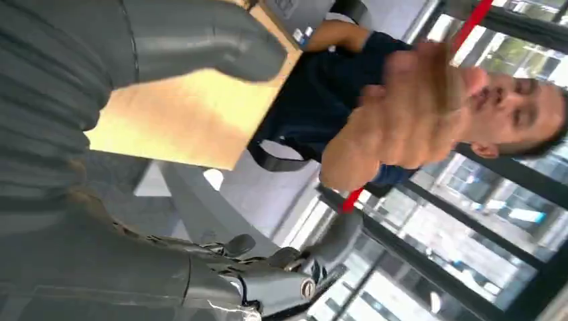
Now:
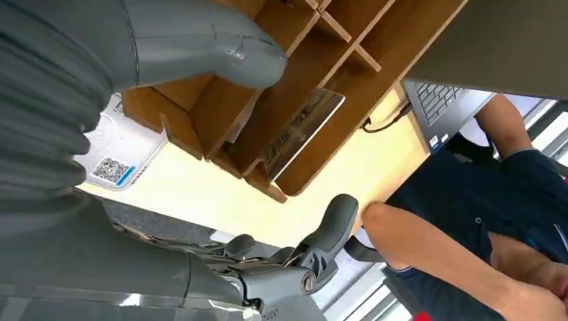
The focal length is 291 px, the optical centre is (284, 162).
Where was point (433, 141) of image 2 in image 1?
[297, 35]
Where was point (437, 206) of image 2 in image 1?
[322, 101]
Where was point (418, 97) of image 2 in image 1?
out of view
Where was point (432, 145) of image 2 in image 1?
[298, 40]
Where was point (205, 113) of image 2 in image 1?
out of view
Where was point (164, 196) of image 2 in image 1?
out of view
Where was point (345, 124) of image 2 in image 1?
out of view
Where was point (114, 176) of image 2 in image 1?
out of view
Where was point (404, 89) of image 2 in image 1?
out of view
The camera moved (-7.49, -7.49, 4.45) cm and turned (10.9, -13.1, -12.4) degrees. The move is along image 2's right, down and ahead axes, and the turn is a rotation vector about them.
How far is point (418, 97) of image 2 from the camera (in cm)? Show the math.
Same point in image 1: out of view, so can't triangulate
Depth: about 41.2 cm
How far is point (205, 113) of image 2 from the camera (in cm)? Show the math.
Same point in image 1: out of view, so can't triangulate
Depth: about 18.6 cm
